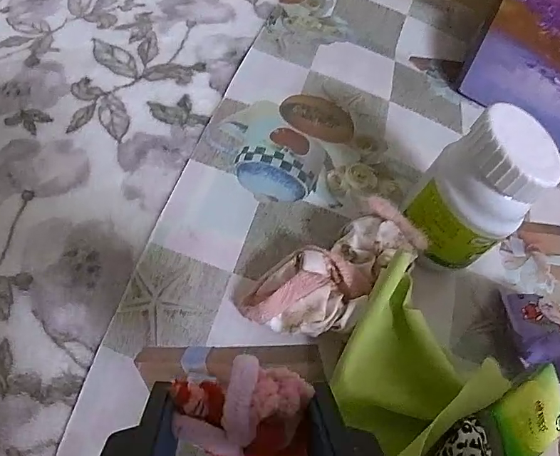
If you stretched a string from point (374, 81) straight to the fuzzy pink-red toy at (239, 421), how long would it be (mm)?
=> 306
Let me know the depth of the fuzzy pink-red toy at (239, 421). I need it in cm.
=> 9.7
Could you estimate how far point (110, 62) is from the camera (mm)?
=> 292
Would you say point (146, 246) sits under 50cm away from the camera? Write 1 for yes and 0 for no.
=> 1
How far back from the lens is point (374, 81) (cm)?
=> 33.9
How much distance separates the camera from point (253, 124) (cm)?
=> 28.5
